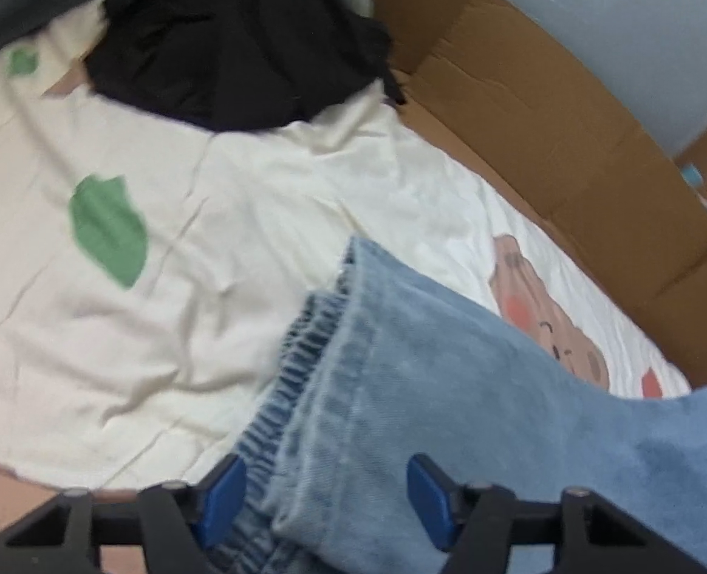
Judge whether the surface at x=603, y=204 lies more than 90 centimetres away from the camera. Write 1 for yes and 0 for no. 0
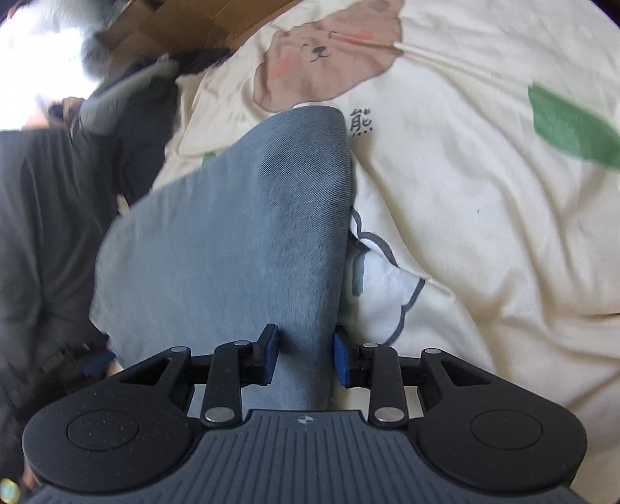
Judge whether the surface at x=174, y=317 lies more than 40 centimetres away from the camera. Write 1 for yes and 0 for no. 0
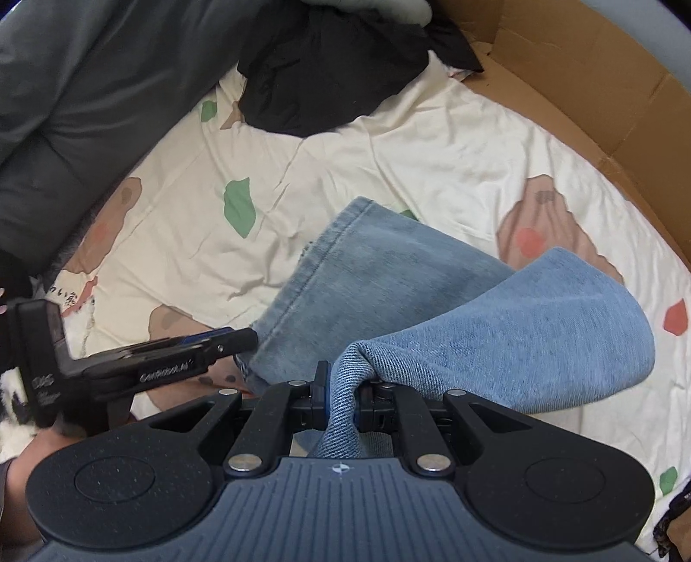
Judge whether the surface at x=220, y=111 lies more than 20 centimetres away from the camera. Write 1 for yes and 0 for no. 1
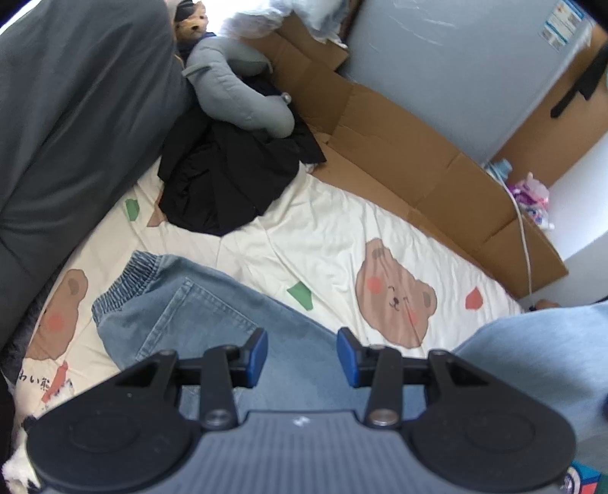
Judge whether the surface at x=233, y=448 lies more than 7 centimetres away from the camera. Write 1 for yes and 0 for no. 0
